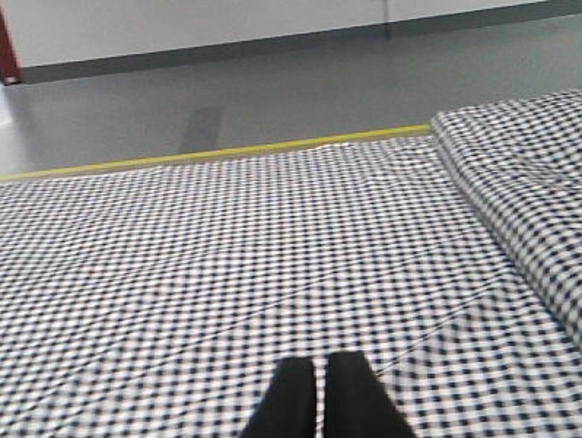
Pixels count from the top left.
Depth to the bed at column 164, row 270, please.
About 45.3 inches
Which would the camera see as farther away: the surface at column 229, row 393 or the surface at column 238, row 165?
The surface at column 238, row 165
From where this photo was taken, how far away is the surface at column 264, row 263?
About 44.3 inches
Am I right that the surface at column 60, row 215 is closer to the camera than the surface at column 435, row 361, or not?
No
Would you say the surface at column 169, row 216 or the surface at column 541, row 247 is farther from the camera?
The surface at column 169, row 216
